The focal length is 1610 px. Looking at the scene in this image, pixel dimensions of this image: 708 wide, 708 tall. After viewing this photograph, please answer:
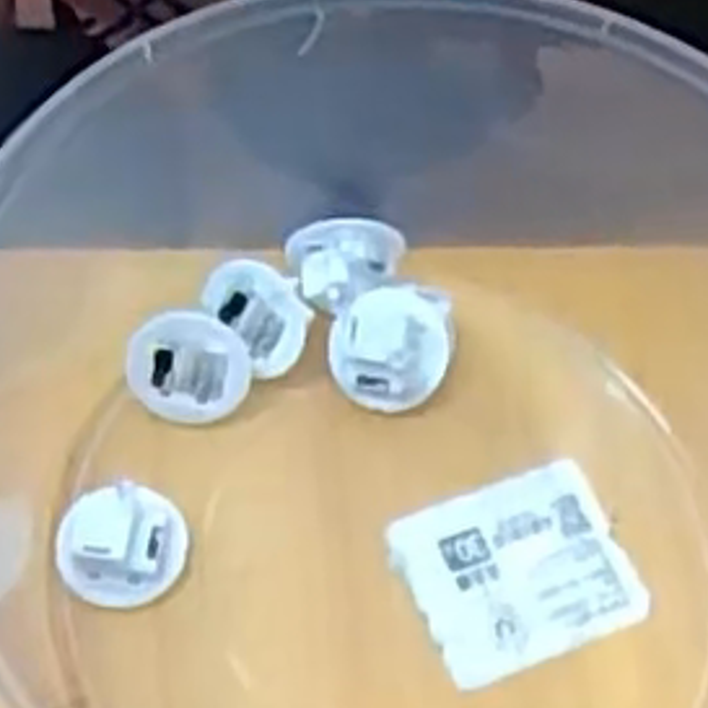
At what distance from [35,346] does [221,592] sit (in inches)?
3.56

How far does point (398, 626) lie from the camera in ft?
1.362

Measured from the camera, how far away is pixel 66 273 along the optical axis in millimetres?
444

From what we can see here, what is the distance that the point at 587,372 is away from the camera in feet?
1.480

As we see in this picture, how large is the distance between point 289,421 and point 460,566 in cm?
6.0

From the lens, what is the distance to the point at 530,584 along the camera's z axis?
42.7cm

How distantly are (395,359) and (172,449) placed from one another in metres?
0.064

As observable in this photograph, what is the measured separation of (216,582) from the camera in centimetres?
41.5

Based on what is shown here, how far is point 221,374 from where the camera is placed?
42.8 centimetres

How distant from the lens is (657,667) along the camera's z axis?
0.419 meters

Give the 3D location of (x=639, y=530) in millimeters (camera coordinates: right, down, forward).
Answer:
(77, 48, 437)

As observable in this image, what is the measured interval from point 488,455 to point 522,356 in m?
0.031

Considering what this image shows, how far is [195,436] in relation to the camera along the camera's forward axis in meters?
0.430

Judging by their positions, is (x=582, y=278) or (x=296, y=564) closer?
(x=296, y=564)

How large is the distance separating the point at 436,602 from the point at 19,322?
0.139 meters

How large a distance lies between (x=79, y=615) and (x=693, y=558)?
0.163 meters

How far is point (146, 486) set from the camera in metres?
0.420

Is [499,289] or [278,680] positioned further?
[499,289]

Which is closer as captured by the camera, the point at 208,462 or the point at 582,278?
the point at 208,462

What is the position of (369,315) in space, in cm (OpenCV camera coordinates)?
(0.4, -1.0, 43.4)

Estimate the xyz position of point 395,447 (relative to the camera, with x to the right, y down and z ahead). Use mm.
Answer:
(11, 25, 439)
